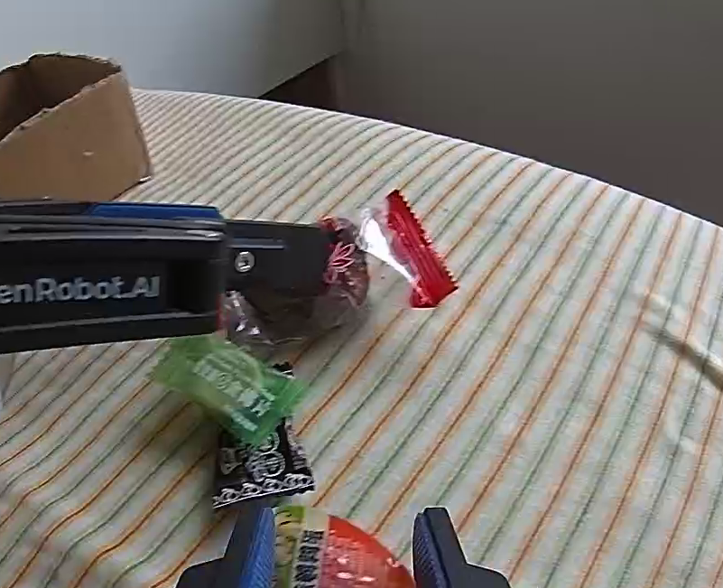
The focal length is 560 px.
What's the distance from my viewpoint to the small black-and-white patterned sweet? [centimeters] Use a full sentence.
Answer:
Along the camera's viewing axis, the small black-and-white patterned sweet is 15 cm out.
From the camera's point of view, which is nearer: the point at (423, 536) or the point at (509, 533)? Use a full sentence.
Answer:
Measured from the camera, the closer of the point at (423, 536) and the point at (509, 533) is the point at (423, 536).
